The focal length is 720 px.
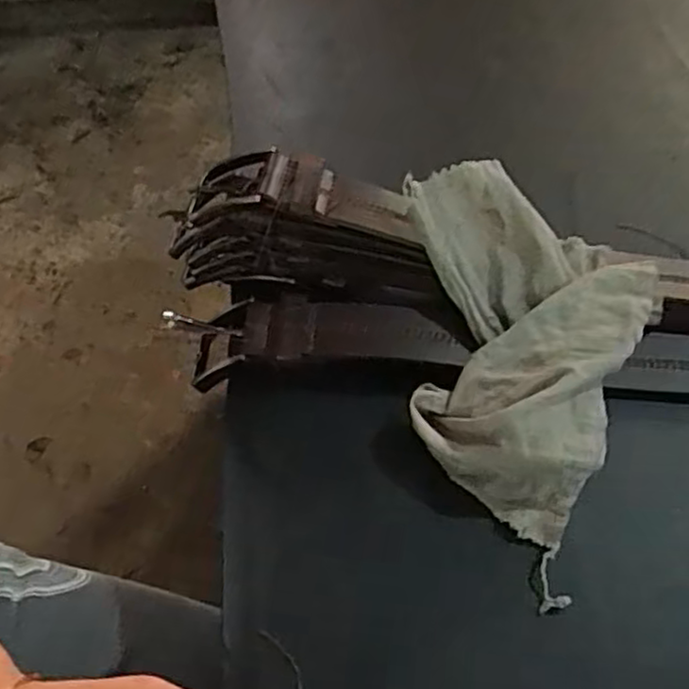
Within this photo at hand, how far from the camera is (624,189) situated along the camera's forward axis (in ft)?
1.79

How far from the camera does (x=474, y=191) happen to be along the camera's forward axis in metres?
0.39

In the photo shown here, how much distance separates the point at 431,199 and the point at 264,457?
0.16m

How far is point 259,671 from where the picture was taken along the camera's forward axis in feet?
1.07

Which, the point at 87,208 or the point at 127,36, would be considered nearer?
the point at 87,208

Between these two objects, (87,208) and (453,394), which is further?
(87,208)

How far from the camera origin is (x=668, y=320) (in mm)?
411

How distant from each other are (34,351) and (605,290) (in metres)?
1.27

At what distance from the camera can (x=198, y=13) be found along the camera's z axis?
203.7 cm

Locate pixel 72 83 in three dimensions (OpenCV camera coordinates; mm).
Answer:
(-733, -702, 1948)

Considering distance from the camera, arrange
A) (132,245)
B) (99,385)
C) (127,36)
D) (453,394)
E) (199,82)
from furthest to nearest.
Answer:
(127,36) > (199,82) > (132,245) > (99,385) > (453,394)

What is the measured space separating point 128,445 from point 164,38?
129.7 centimetres

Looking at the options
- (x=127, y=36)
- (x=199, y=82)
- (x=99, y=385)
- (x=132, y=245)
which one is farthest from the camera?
(x=127, y=36)

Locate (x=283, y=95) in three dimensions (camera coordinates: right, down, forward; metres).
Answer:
(-0.068, -0.277, 0.807)

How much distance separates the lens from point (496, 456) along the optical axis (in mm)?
341

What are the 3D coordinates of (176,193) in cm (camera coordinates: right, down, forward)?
(-39.6, -35.4, 170.3)

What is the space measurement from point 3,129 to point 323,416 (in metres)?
1.78

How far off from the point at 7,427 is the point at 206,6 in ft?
4.29

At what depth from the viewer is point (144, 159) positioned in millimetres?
1792

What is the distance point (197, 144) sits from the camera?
1763 mm

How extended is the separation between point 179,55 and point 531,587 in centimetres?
197.3

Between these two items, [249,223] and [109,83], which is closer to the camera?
[249,223]

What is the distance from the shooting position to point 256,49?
0.77 metres
